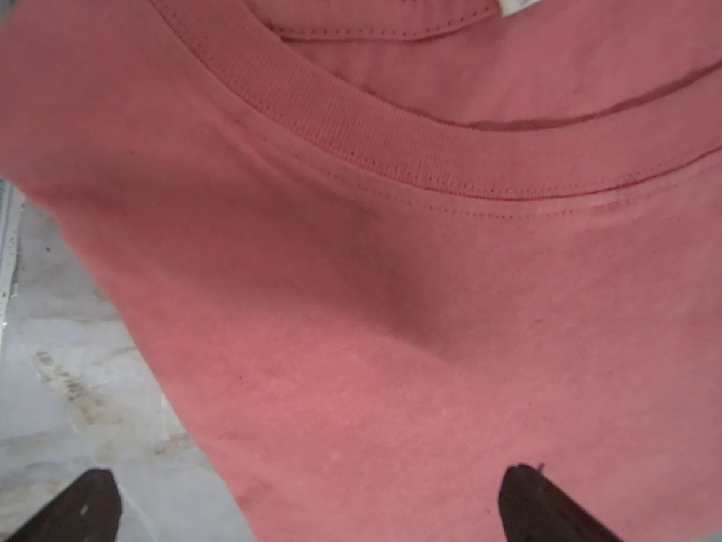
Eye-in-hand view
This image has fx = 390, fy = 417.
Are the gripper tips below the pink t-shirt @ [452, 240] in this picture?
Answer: Yes
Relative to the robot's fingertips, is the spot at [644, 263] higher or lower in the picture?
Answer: Higher
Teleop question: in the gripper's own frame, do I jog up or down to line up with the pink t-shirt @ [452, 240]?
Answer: Up
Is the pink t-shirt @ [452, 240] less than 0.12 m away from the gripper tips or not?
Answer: Yes
